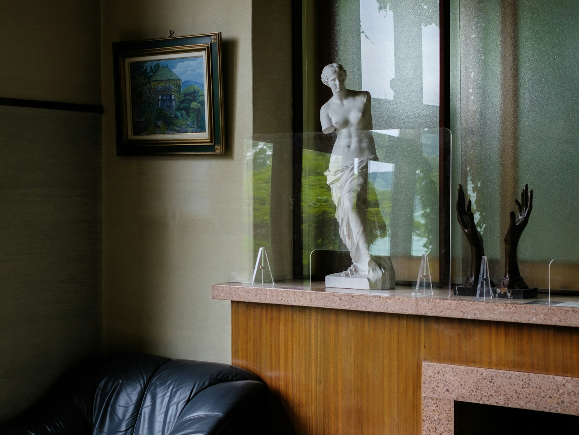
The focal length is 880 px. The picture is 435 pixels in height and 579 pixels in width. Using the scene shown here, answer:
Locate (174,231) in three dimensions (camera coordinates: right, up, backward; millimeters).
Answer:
(-576, -71, -4358)

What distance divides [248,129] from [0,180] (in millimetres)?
1175

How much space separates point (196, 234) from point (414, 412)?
4.55 ft

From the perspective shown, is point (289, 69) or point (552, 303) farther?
point (289, 69)

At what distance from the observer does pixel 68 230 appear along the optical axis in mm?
4375

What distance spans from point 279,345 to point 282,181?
72 cm

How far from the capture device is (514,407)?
331 centimetres

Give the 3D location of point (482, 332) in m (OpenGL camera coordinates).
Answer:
(0.73, -0.43, -3.38)

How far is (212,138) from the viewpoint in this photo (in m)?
4.18

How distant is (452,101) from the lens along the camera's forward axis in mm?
3957

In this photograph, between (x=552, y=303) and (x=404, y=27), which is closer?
(x=552, y=303)

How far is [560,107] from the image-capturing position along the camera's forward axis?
146 inches

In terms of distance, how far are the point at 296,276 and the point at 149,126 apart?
3.53ft

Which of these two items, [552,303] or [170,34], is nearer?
[552,303]

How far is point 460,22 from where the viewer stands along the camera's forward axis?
3932 millimetres

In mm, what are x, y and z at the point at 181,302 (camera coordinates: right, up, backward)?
(-537, -418, -4341)

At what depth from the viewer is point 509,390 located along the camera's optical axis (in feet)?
10.9

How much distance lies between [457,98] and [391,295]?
0.99 m

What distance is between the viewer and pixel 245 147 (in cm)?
410

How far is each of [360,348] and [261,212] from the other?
0.77 metres

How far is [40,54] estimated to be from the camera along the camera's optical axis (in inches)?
165
